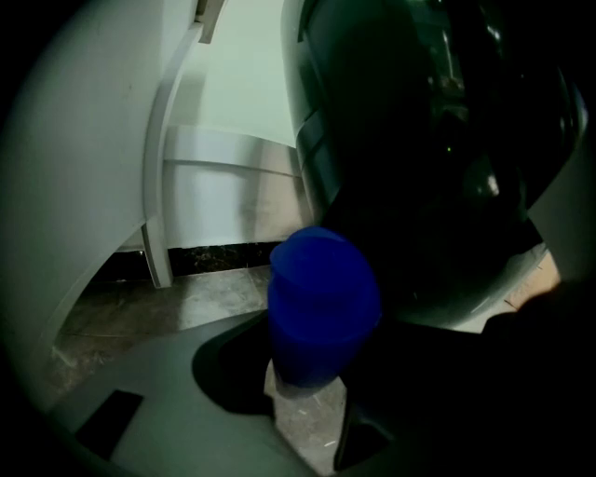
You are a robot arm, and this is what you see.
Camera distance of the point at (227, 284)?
37.1cm

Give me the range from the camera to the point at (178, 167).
27.8cm

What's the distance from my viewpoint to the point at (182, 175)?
29.3cm

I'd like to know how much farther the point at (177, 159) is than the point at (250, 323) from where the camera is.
19.4cm

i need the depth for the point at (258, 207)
43.9cm

